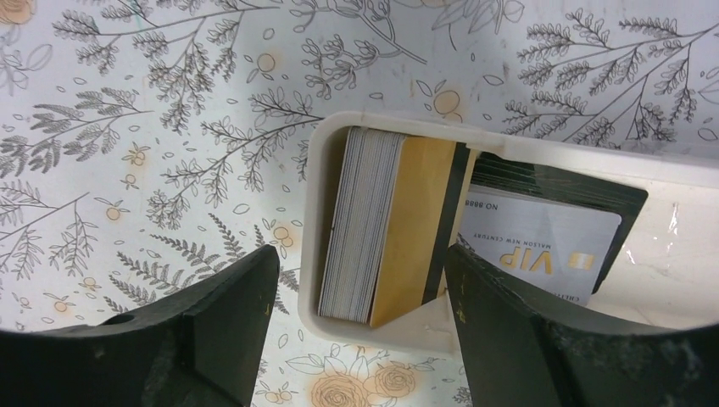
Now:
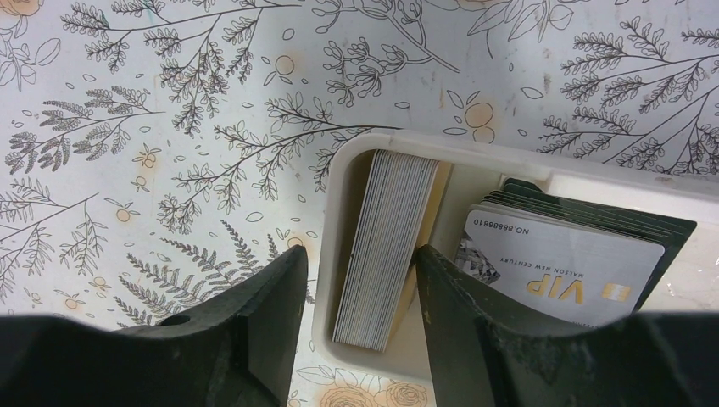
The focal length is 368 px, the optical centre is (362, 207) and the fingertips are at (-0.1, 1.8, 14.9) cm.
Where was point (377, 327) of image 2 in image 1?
[360, 297]
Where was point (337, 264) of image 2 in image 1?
[319, 243]
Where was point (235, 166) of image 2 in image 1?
[221, 160]
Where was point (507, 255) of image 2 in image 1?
[479, 230]
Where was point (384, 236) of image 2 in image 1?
[362, 210]
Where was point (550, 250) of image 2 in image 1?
[518, 223]
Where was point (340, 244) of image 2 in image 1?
[320, 223]
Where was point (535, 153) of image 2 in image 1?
[498, 134]
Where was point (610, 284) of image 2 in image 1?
[575, 253]
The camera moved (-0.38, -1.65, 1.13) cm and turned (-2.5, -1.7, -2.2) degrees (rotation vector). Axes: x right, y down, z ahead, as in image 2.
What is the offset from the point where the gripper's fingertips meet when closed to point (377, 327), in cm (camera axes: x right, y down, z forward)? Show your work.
Match in image 1: (360, 297)
Lens distortion: small
With the camera's turn undone = (360, 297) rotated by (2.5, 1.7, 2.2) degrees = (368, 280)
Parallax in y = 280 - 327 = -47 px
Pixels from centre = 280 - 207 = 73 px
Depth = (focal length × move down - pixels from centre × move ahead) / parallax = (368 × (-1.65) - 73 × 1.13) / (-47) = (-607.2 - 82.49) / (-47) = -689.69 / (-47) = 14.7 cm
Right of the camera = (x - centre x) × depth / focal length = (377 - 362) × 14.7 / 368 = 0.6 cm
Down from the camera = (y - centre y) × depth / focal length = (327 - 207) × 14.7 / 368 = 4.8 cm
From the fingertips = (right, down, depth) - fingertips = (0.6, 4.8, 14.7) - (-0.1, 1.8, 14.9) = (0.7, 3.0, -0.2) cm
Would the fingertips close on that exact spot? maybe
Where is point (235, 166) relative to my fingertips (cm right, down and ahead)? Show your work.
Match in image 1: (221, 160)
Lens distortion: small
With the camera's turn undone = (221, 160) rotated by (2.5, 1.7, 2.2) degrees = (235, 139)
Parallax in y = 139 - 166 = -27 px
Pixels from centre = 139 - 207 = -68 px
Depth = (focal length × move down - pixels from centre × move ahead) / parallax = (368 × (-1.65) - (-68) × 1.13) / (-27) = (-607.2 - (-76.84)) / (-27) = -530.36 / (-27) = 19.6 cm
Right of the camera = (x - centre x) × depth / focal length = (235 - 362) × 19.6 / 368 = -6.8 cm
Down from the camera = (y - centre y) × depth / focal length = (166 - 207) × 19.6 / 368 = -2.2 cm
From the fingertips = (right, down, depth) - fingertips = (-6.8, -2.2, 19.6) - (-0.1, 1.8, 14.9) = (-6.7, -4.0, 4.7) cm
Would the fingertips close on that exact spot? no
